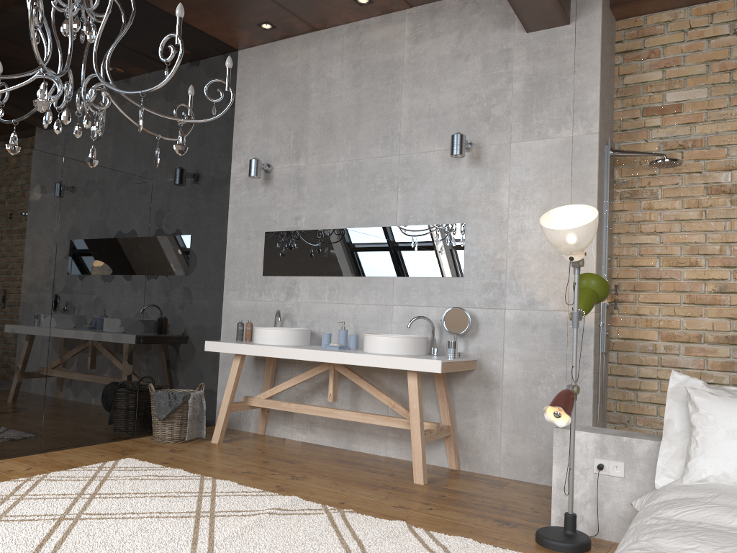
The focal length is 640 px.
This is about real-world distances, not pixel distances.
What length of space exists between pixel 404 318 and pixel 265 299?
1346mm

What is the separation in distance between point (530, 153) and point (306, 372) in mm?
2231

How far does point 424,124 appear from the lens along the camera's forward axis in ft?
15.4

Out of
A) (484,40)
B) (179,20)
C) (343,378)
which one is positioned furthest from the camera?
(343,378)

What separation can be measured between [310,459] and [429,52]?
3.06m

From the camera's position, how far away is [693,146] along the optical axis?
3158mm

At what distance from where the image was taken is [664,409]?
10.3 ft

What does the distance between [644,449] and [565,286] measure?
1.32 metres

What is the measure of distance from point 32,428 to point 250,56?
3516 mm

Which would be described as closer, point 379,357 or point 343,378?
point 379,357

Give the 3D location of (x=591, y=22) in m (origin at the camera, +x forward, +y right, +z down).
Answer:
(3.48, 1.21, -1.38)

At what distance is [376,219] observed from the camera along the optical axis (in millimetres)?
4859

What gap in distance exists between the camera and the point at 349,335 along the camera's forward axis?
4662 millimetres

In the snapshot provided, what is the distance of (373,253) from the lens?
4837mm

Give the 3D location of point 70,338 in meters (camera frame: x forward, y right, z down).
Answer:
(4.42, -2.06, 0.43)

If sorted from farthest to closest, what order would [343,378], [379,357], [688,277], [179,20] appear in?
[343,378]
[379,357]
[688,277]
[179,20]

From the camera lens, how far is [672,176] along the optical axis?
10.5ft

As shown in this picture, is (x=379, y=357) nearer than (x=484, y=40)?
Yes

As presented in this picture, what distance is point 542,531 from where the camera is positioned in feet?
9.78

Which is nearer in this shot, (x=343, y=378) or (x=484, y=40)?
(x=484, y=40)

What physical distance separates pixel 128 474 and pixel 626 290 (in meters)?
3.00

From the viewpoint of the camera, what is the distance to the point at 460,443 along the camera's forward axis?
435 cm

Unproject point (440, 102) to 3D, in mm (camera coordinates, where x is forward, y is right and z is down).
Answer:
(4646, 527, -1265)
